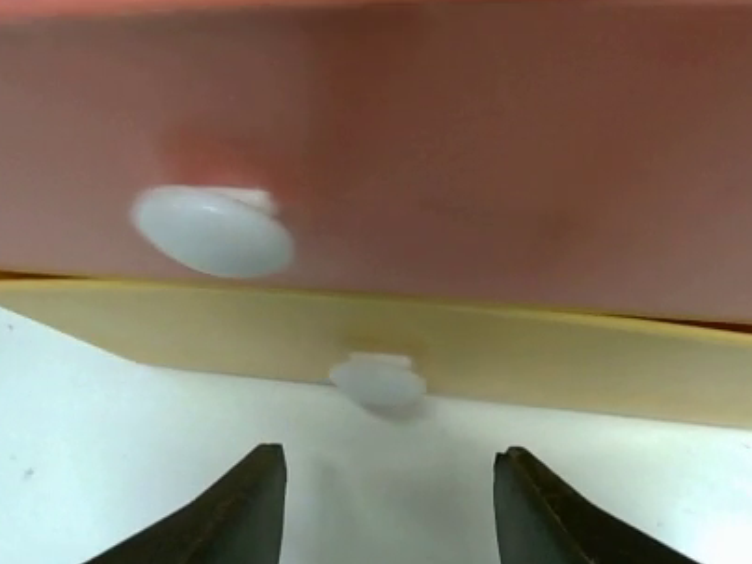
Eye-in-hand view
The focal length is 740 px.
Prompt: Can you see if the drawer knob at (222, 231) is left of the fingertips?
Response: yes

